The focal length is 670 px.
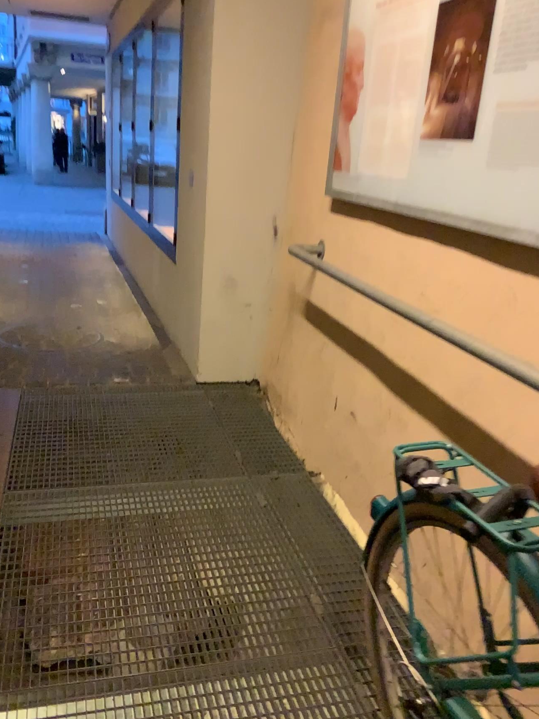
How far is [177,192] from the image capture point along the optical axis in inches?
163

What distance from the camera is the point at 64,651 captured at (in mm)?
1719

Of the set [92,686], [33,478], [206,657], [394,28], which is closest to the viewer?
[92,686]

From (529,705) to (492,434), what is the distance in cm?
65

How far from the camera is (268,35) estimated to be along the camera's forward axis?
3.26m

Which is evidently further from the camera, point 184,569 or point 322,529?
point 322,529

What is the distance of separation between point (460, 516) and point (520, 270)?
2.62 ft

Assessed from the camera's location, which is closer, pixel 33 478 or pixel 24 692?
pixel 24 692

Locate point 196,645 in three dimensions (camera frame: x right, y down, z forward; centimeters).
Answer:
(-20, 78, 180)

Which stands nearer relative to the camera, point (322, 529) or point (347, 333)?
point (322, 529)

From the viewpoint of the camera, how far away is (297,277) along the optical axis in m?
3.33

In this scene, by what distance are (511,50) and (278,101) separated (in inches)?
75.4

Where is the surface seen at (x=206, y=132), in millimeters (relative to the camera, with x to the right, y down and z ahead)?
(-317, -1133, 3330)

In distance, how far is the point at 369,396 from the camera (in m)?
2.48

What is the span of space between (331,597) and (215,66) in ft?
8.25

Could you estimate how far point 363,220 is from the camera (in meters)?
2.59

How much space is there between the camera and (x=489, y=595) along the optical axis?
124 centimetres

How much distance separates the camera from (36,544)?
7.05 ft

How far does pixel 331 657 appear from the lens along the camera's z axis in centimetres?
177

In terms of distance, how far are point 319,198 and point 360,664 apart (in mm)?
2045

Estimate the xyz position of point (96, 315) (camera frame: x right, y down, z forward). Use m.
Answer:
(-1.24, -0.32, 4.73)

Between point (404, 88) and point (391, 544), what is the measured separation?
1548 millimetres

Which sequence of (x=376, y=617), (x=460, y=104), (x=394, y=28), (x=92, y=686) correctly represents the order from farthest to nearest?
1. (x=394, y=28)
2. (x=460, y=104)
3. (x=92, y=686)
4. (x=376, y=617)
